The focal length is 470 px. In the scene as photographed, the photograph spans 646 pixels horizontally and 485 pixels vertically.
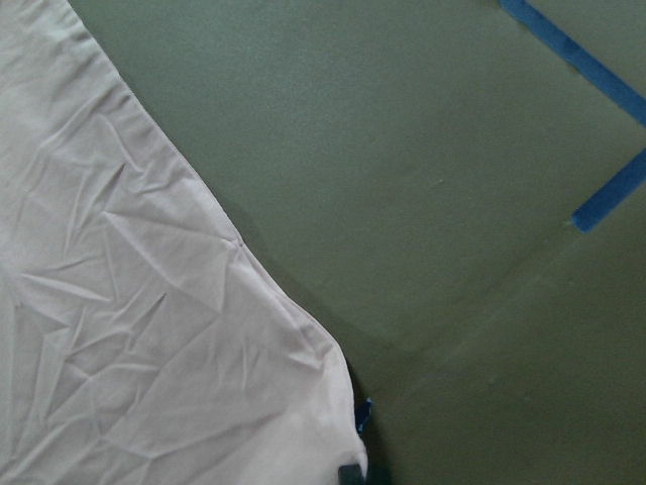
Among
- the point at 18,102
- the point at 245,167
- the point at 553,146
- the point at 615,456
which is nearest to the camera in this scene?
the point at 615,456

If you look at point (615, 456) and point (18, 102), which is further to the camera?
point (18, 102)

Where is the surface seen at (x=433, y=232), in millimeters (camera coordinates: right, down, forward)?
(51, -4, 218)

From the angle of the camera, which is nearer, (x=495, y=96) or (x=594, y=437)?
(x=594, y=437)

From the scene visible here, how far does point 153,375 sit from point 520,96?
22.1 cm

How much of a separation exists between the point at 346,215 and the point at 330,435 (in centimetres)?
9.9

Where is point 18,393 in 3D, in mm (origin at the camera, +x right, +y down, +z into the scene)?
(-155, 77, 236)

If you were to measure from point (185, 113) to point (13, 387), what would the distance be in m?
0.17

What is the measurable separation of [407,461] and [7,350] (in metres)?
0.21

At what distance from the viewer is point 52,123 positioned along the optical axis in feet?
0.86

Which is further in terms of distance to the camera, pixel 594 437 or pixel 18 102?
pixel 18 102

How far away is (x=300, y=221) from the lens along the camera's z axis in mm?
229

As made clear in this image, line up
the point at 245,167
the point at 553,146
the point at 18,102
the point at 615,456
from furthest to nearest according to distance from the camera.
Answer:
the point at 18,102, the point at 245,167, the point at 553,146, the point at 615,456

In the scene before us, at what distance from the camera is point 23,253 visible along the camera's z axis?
0.820 feet

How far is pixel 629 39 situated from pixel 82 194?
11.19 inches

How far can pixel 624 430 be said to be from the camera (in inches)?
7.48

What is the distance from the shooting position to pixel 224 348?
22.2cm

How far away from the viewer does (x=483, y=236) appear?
21.3 cm

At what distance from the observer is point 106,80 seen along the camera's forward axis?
0.860ft

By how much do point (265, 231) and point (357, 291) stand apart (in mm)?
54

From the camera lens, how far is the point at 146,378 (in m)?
0.23

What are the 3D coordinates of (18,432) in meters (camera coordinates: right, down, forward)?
(-0.153, 0.096, 0.232)

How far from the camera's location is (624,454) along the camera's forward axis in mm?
188
